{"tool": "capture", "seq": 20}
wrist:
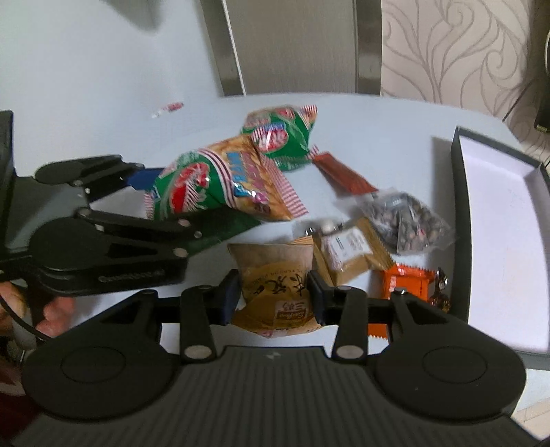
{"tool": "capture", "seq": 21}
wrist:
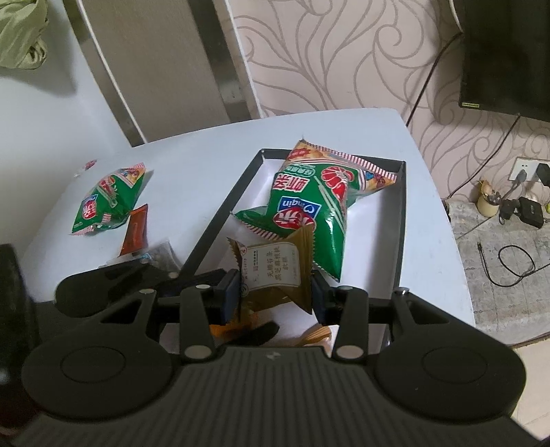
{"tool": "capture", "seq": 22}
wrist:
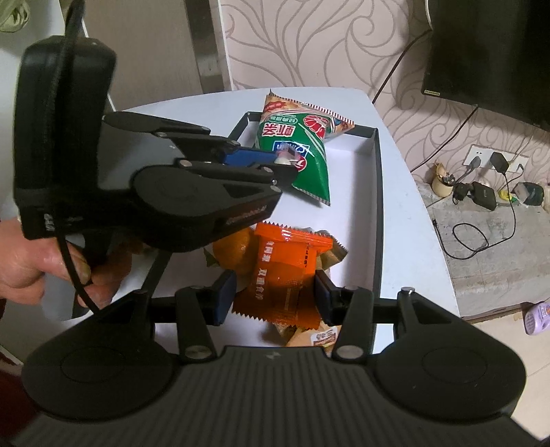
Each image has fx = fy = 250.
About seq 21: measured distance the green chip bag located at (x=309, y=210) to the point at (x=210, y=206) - 18.1 centimetres.
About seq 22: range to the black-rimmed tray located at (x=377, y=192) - 24.3 centimetres.
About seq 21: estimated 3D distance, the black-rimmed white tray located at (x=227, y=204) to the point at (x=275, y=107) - 38.7 centimetres.
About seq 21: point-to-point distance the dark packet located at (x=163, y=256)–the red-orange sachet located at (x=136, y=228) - 8.8 centimetres.
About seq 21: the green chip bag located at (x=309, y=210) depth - 19.8 centimetres.
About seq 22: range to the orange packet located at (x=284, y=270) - 14.3 centimetres.
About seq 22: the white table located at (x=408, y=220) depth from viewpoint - 25.5 centimetres.
